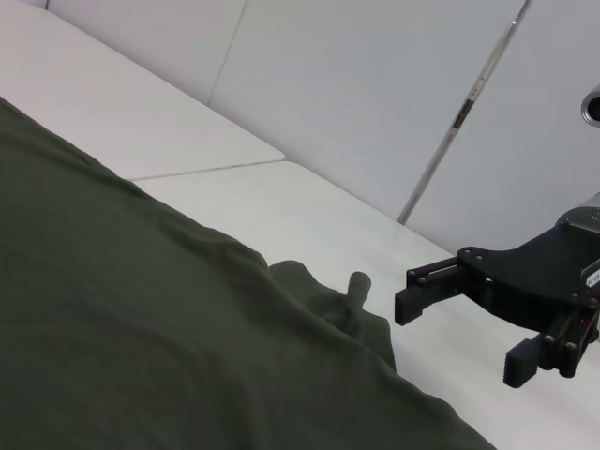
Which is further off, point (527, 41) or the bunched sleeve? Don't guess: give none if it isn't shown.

Point (527, 41)

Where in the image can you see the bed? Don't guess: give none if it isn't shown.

none

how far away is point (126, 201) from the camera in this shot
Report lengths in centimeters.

52.5 cm

